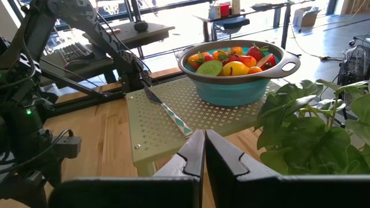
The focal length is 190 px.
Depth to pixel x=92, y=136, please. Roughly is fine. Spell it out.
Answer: Twenty-three inches.
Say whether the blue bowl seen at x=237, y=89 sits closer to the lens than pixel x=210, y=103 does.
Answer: Yes.
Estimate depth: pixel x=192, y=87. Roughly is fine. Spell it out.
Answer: Seventeen inches.
